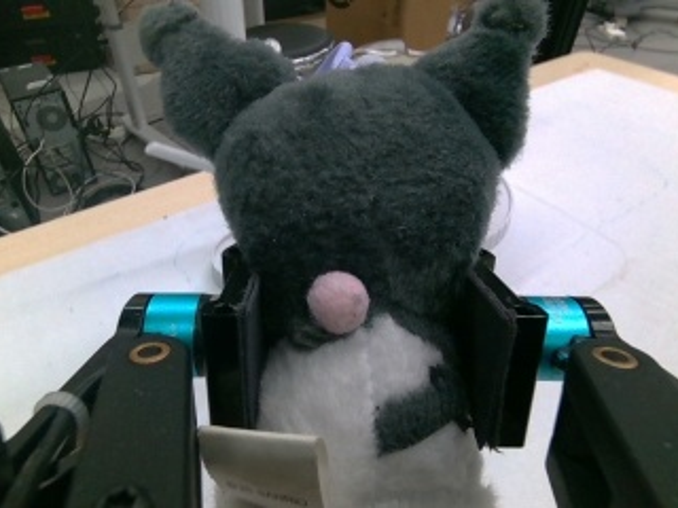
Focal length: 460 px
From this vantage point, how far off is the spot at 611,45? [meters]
2.440 meters.
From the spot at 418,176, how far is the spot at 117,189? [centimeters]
159.6 centimeters.
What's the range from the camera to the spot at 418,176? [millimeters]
79 millimeters.
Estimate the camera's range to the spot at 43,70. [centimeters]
137.8 centimeters.
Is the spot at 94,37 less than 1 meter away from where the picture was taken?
No.
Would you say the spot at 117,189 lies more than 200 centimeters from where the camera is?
No.
